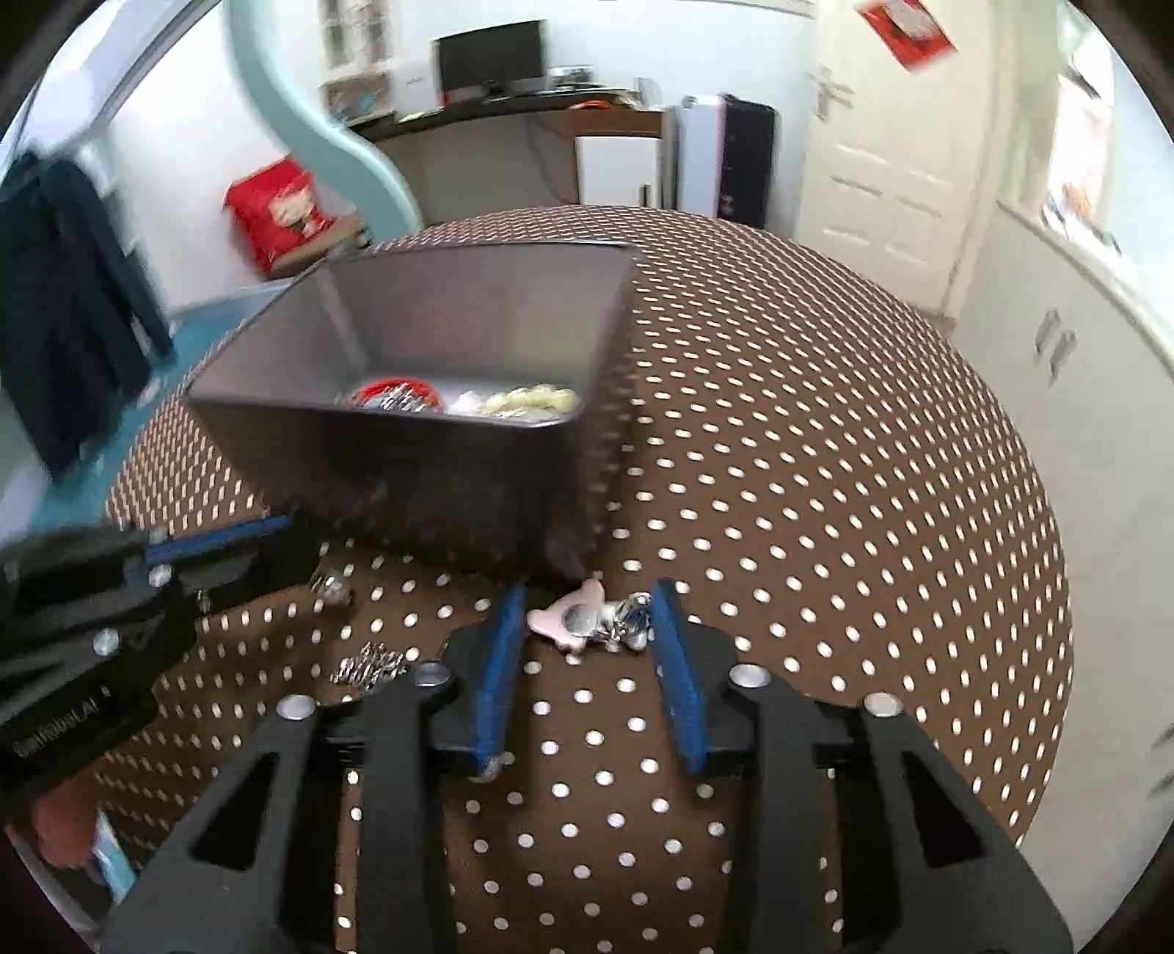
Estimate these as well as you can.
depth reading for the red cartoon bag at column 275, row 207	119 centimetres
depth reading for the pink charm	13 centimetres
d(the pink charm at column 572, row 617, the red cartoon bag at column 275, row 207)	191 centimetres
